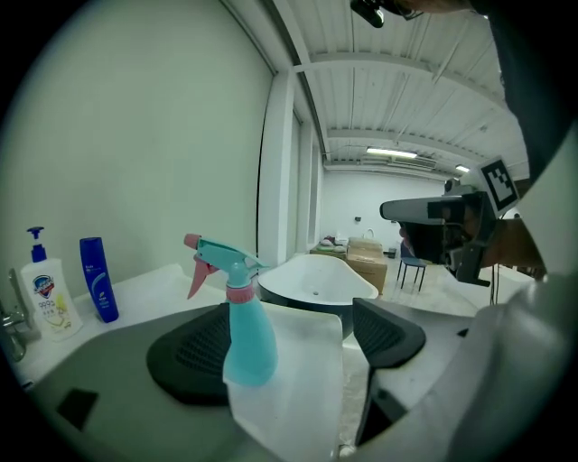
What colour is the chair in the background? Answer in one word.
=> Blue
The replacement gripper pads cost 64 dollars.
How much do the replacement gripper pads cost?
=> The replacement gripper pads cost 64 dollars.
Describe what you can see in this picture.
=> A teal spray bottle with a pink trigger stands between your dark gripper fingers, with two toiletry bottles on a white surface to the left and a white tub, a cardboard box and a chair in the room behind.
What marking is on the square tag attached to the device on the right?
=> A black-and-white blocky pattern
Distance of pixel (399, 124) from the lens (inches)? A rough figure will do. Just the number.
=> 68
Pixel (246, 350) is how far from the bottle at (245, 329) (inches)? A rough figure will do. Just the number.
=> 1
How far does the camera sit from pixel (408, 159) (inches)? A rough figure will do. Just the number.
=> 105
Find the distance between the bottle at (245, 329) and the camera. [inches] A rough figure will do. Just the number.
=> 5
